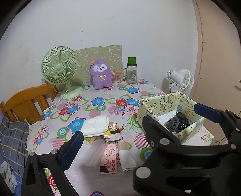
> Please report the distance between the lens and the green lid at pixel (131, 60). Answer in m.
0.573 m
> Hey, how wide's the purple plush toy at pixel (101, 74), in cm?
12.8 cm
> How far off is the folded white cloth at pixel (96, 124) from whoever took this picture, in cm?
26.2 cm
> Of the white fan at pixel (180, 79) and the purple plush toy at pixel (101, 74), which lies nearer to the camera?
the purple plush toy
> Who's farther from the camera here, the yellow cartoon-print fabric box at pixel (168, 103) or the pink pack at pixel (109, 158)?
the yellow cartoon-print fabric box
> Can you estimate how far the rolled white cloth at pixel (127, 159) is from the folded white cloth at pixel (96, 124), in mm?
133 mm
